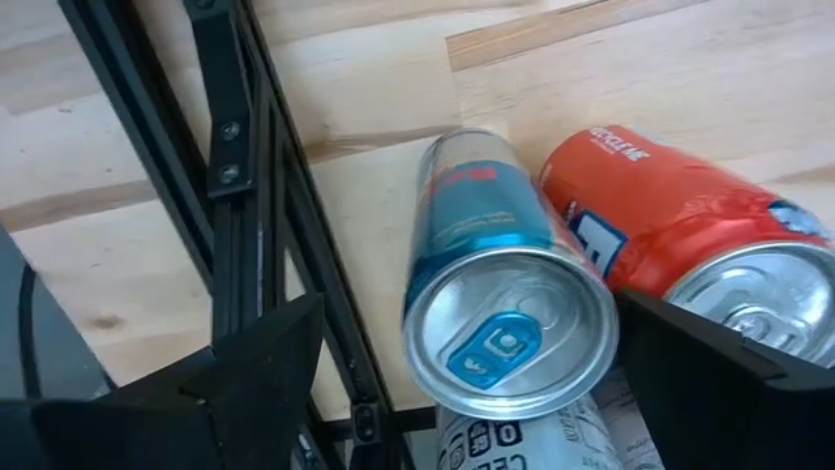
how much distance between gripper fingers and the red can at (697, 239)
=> 7.4cm
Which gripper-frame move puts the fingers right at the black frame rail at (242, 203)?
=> 8.3cm left, 1.0cm up, 6.9cm forward
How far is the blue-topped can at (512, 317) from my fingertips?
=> 1.4cm
